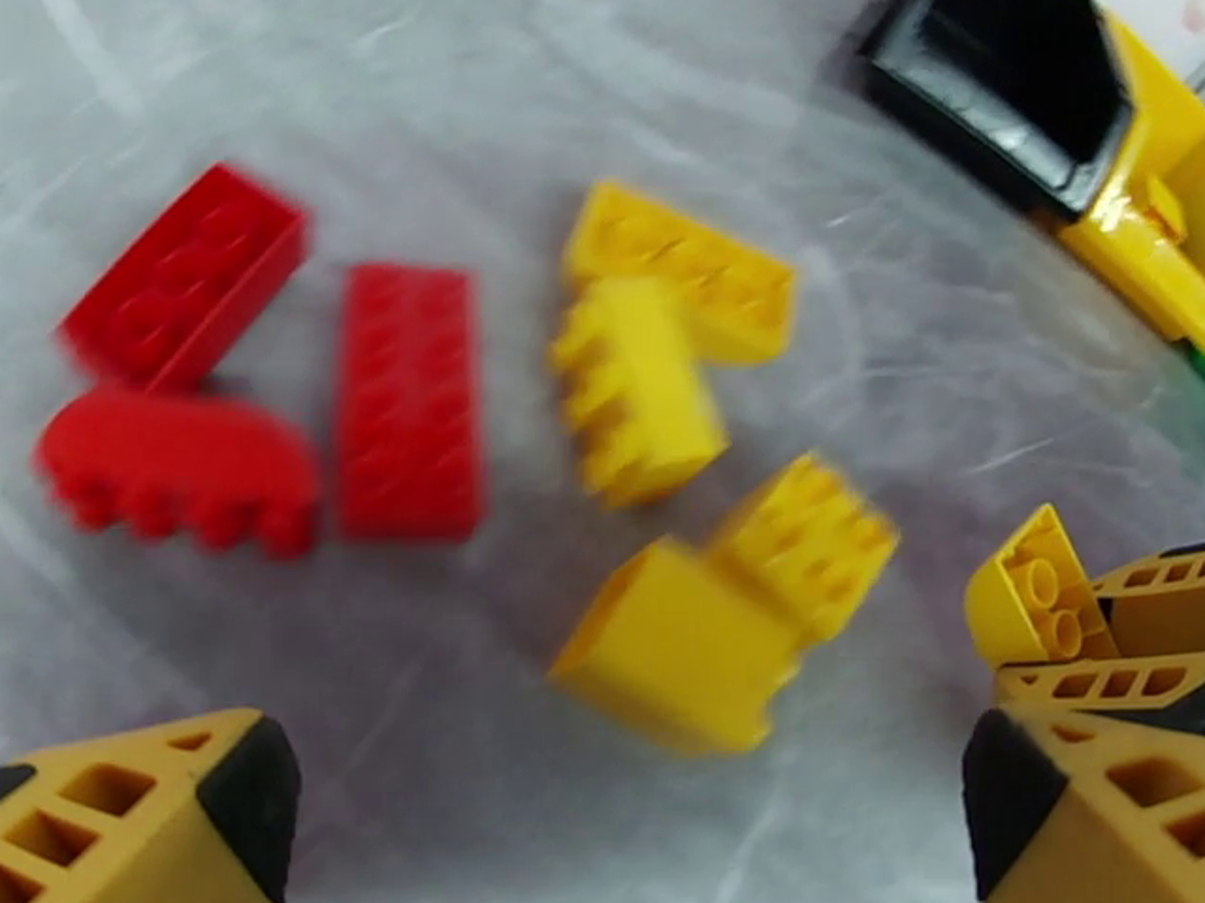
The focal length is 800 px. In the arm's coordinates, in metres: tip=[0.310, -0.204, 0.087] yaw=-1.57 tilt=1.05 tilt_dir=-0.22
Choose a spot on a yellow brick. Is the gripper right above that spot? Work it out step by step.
Yellow brick: at (806, 540)
Spot straight below the gripper: (510, 769)
Gap right in the image: about 0.056 m
Gap up in the image: about 0.050 m
Image right, in the arm's axes = (cos(yaw), sin(yaw)) = (cos(-1.57), sin(-1.57)) = (0.001, -1.000)
Image up, in the arm's axes = (-sin(yaw), cos(yaw)) = (1.000, 0.001)
Move = gap right * image right + gap up * image up = 0.056 * (0.001, -1.000) + 0.050 * (1.000, 0.001) = (0.050, -0.056) m
Goal = tip + move = (0.310, -0.204) + (0.050, -0.056) = (0.360, -0.260) m
Distance to move = sqrt(0.050^2 + (-0.056)^2) = 0.075 m
Lined up (within 0.02 m)? 0.075 >= 0.02, so no
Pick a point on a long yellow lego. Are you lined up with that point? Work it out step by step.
Long yellow lego: at (1030, 602)
Spot straight below the gripper: (510, 769)
Gap right in the image: about 0.117 m
Gap up in the image: about 0.034 m
Image right, in the arm's axes = (cos(yaw), sin(yaw)) = (cos(-1.57), sin(-1.57)) = (0.001, -1.000)
Image up, in the arm's axes = (-sin(yaw), cos(yaw)) = (1.000, 0.001)
Move = gap right * image right + gap up * image up = 0.117 * (0.001, -1.000) + 0.034 * (1.000, 0.001) = (0.034, -0.117) m
Goal = tip + move = (0.310, -0.204) + (0.034, -0.117) = (0.344, -0.321) m
Distance to move = sqrt(0.034^2 + (-0.117)^2) = 0.122 m
Lined up (within 0.02 m)? 0.122 >= 0.02, so no
